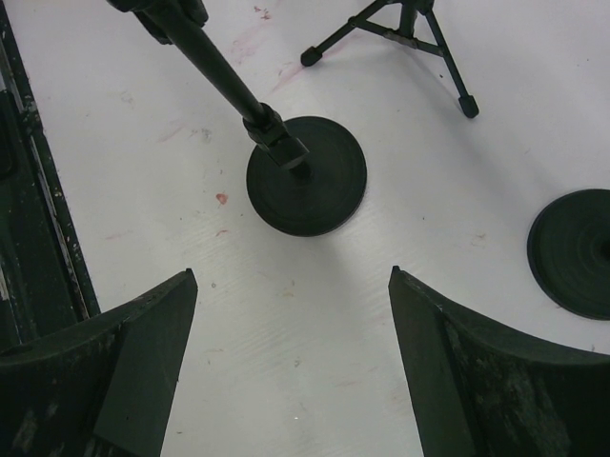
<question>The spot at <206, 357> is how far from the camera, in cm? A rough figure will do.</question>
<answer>The depth is 35 cm.</answer>
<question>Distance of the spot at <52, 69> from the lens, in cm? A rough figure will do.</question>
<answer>The spot at <52, 69> sits about 44 cm away.</answer>
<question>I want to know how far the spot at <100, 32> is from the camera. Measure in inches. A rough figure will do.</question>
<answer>17 in or so.</answer>
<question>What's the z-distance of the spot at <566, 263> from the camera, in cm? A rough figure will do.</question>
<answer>Approximately 31 cm.</answer>
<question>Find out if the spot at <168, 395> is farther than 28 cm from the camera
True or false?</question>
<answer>false</answer>
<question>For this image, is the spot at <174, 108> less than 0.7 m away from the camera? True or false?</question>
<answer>true</answer>
